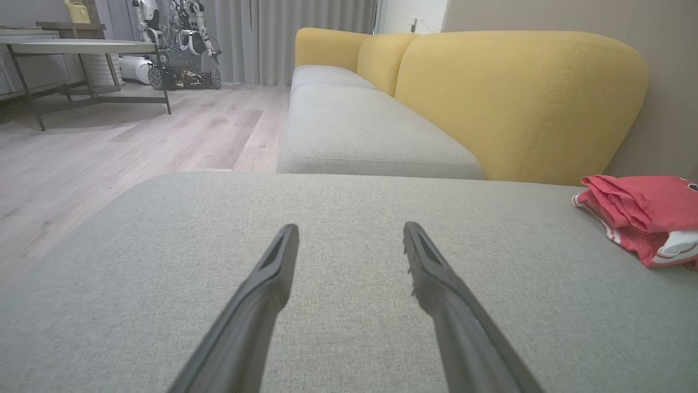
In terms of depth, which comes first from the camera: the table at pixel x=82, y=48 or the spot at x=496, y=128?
the spot at x=496, y=128
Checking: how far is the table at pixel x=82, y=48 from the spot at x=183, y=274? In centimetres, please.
197.6 centimetres
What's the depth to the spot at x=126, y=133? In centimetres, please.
154.2 centimetres
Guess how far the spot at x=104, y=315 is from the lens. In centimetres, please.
21.1 centimetres
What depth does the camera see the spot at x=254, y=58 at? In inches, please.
130.2 inches
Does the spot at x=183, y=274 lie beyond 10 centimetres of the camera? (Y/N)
Y
